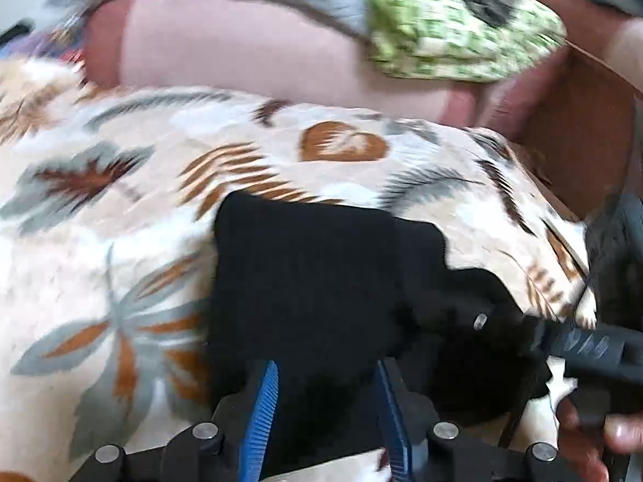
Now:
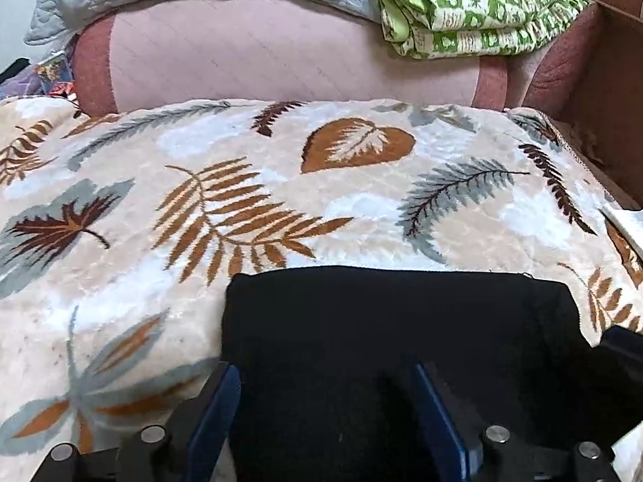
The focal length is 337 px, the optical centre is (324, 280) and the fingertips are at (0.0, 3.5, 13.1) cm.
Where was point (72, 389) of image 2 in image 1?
[112, 312]
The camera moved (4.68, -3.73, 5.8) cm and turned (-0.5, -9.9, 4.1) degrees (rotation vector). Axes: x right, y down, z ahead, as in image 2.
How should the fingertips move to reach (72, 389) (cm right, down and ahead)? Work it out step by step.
In image 1: (112, 312)
Lens distortion: too large to triangulate
Depth ~ 14.9 cm
Right of the camera ~ -14.8 cm
Down from the camera ~ 6.4 cm
From the fingertips = (right, down, depth) - fingertips = (-14.8, 6.4, 14.9) - (0.0, 3.5, 13.1) = (-14.8, 2.9, 1.8) cm
Between the fingers? no
